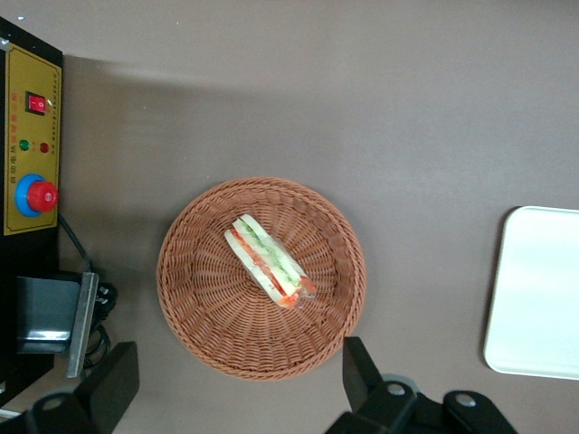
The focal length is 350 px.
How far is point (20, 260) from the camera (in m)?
0.46
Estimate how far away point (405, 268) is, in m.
0.54
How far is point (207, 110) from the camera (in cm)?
52.2
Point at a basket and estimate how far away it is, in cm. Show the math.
Position in the image: (194, 308)
Opposite edges: (156, 278), (365, 278)
Size in pixels = 365 − 156 = 209 px
Real size ≈ 29.4 cm
Depth = focal length × real size / size in pixels = 350 × 29.4 / 209 = 49.2 cm
